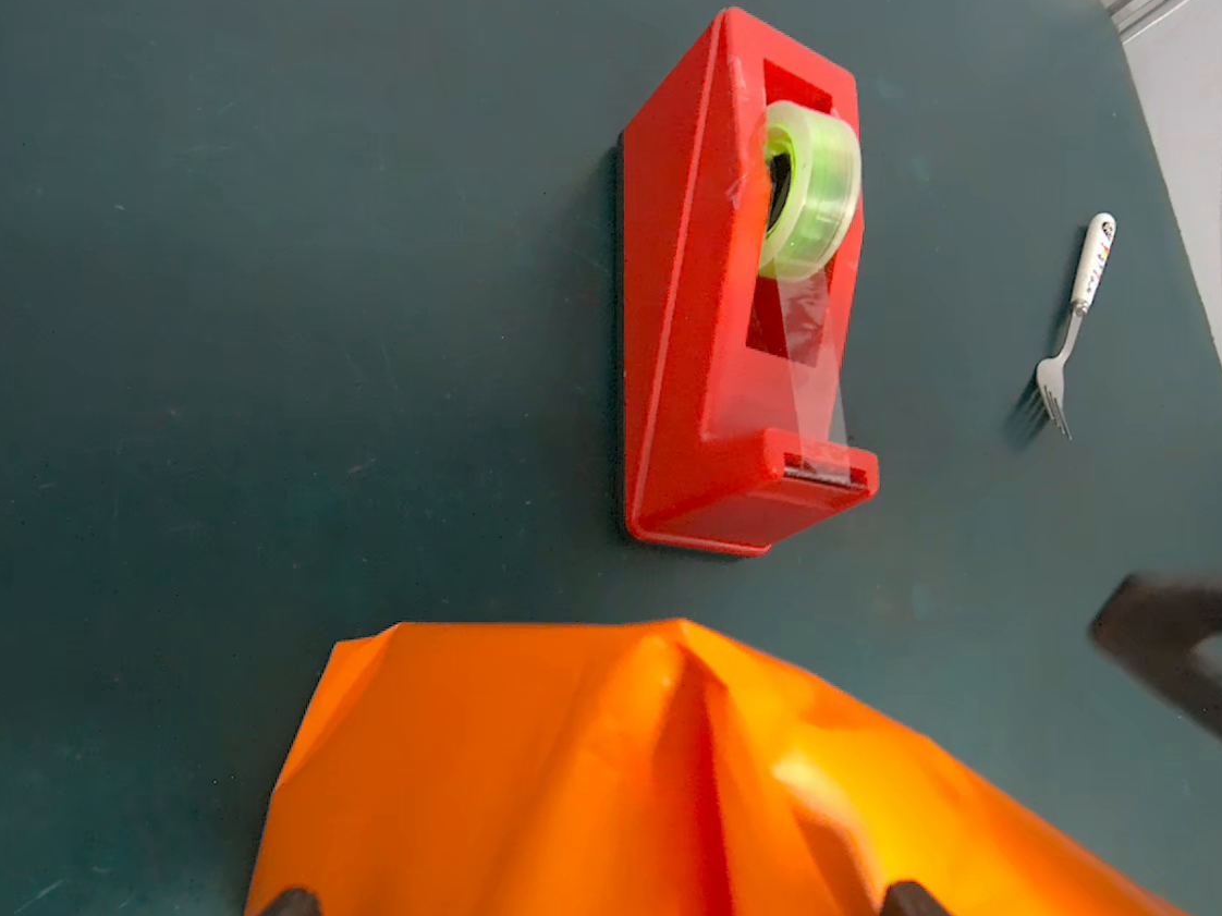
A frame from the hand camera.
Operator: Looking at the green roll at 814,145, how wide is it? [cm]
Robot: About 2.5 centimeters across.
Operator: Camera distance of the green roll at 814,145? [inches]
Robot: Somewhere near 8.3 inches.
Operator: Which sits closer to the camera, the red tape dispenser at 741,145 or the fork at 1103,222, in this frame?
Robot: The closer one is the red tape dispenser.
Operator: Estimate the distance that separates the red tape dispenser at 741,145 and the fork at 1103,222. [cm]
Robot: 36.5 centimeters
